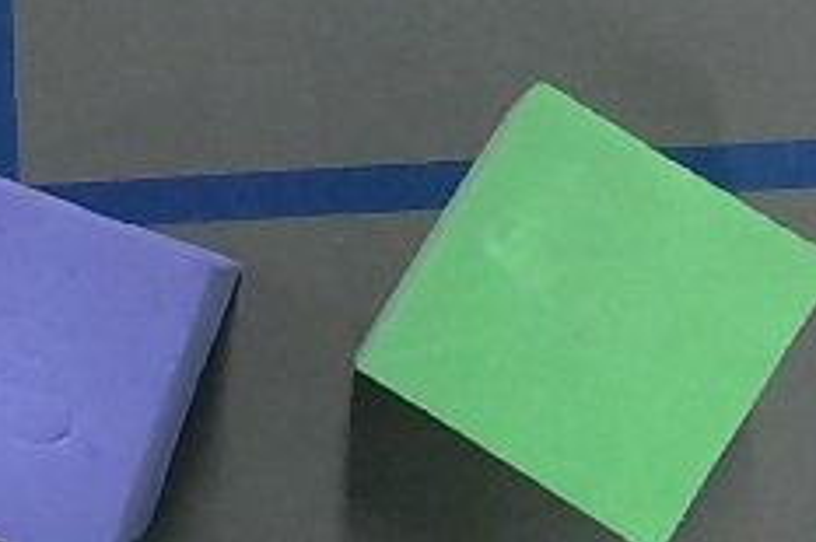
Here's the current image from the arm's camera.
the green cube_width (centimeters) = 6.1
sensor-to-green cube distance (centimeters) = 27.8
